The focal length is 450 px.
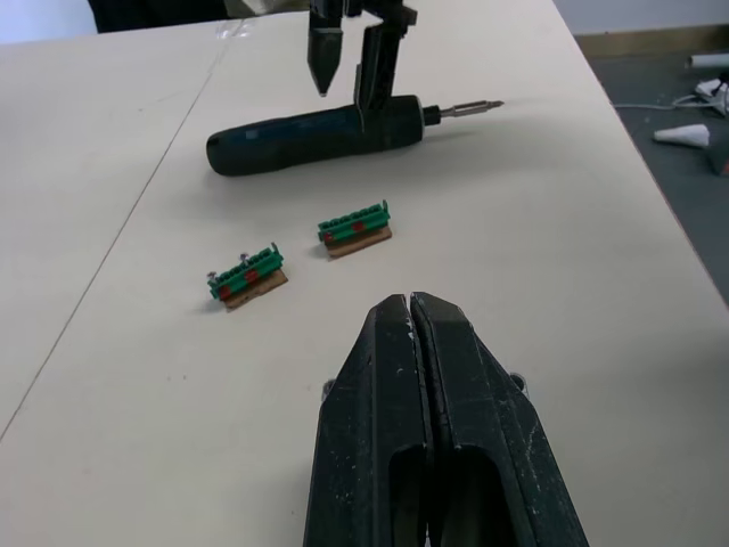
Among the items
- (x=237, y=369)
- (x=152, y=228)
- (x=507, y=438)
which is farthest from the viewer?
(x=152, y=228)

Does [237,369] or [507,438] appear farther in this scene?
[237,369]

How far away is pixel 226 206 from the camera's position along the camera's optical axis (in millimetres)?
325

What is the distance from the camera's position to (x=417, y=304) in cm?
8.3

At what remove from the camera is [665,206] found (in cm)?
26.2

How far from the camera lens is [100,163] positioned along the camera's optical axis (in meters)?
0.393

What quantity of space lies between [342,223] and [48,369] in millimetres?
187

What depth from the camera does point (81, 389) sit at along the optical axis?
239 millimetres

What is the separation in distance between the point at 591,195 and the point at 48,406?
0.337 metres

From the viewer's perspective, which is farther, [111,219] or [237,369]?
[111,219]

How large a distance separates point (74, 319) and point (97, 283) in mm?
29

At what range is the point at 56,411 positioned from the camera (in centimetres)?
23.1

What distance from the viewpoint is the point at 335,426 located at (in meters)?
0.061

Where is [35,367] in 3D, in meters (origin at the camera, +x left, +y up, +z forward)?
(0.187, -0.054, 0.250)

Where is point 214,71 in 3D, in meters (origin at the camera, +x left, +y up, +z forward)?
(0.169, 0.227, 0.499)

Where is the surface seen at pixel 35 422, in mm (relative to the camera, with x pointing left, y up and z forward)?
(171, -78, 229)

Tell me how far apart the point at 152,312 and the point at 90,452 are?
8.4cm

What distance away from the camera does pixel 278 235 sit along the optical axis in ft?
0.971

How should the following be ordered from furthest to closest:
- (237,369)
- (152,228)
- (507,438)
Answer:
(152,228) → (237,369) → (507,438)

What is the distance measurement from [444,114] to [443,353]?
307 millimetres

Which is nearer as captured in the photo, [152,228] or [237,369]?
[237,369]

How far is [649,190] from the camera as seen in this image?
0.274m

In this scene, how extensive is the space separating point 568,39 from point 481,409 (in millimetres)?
480
